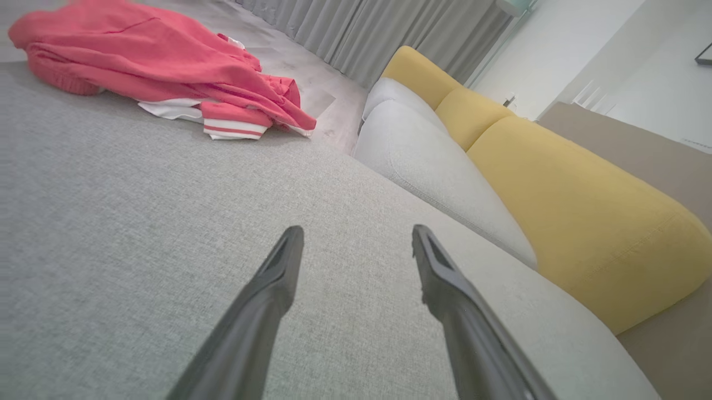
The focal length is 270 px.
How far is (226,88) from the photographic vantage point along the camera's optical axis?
274mm

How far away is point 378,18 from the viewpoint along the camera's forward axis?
3.132m

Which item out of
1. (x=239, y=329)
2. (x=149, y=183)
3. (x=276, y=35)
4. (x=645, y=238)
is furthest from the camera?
(x=276, y=35)

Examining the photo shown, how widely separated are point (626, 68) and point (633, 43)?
13.8 centimetres

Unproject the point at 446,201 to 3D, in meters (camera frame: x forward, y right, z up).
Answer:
(0.676, 0.222, 0.029)

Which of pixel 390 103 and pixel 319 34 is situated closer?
pixel 390 103

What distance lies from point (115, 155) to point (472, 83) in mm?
3629

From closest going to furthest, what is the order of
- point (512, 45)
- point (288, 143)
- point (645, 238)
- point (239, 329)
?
point (239, 329), point (288, 143), point (645, 238), point (512, 45)

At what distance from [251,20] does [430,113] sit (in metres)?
2.296

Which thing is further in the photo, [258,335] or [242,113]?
[242,113]

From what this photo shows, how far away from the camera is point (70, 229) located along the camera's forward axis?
0.146 meters

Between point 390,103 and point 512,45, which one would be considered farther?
point 512,45

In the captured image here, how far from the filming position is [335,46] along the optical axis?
3.302m

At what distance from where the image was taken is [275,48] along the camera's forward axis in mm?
2401

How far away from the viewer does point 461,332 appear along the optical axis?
0.067 m

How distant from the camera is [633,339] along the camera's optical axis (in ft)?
2.497

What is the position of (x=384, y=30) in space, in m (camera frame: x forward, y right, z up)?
(3.191, 0.326, 2.175)

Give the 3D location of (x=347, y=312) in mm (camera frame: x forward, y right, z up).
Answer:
(204, -7, -75)

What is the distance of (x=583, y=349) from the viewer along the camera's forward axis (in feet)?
1.226

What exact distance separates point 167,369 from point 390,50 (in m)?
3.813

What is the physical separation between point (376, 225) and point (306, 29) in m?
3.731

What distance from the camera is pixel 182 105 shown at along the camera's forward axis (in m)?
0.259

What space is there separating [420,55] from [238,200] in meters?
2.913
